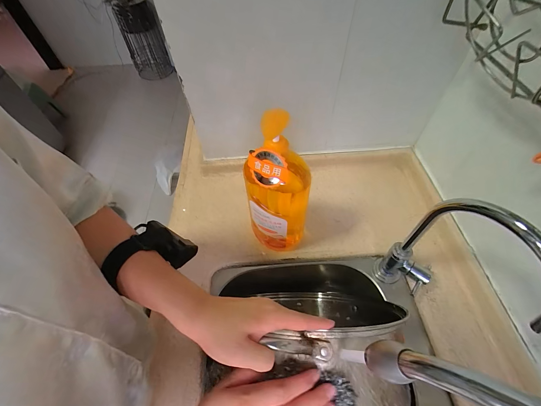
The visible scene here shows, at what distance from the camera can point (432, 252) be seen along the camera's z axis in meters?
0.501

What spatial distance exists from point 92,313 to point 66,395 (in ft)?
0.181

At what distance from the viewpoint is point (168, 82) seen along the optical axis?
177.4cm

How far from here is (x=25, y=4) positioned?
5.902 ft

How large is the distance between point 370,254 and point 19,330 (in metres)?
0.508

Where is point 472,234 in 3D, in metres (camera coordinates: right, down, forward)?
(0.380, 0.059, 0.467)

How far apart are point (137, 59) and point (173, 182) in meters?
1.015

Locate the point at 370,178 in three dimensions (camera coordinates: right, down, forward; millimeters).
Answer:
(239, -59, 595)

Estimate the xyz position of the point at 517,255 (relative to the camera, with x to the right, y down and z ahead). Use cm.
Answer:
(41.3, 8.7, 41.5)

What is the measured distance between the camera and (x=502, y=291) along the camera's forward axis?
0.414 meters

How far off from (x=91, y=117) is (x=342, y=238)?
2.299 metres

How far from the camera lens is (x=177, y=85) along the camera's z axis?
1744 millimetres

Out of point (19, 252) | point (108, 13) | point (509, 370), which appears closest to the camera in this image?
point (19, 252)

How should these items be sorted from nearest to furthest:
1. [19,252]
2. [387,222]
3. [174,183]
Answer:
[19,252] < [387,222] < [174,183]

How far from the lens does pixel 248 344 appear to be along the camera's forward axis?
0.231m

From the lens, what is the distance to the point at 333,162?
0.620 metres

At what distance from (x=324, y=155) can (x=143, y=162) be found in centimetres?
195.7

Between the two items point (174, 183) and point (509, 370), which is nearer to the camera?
point (509, 370)

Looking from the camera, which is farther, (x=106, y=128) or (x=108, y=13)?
(x=106, y=128)

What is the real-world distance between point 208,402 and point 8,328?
0.211 metres

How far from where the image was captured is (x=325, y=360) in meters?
0.282

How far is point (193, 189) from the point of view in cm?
59.5

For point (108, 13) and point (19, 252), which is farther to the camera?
point (108, 13)
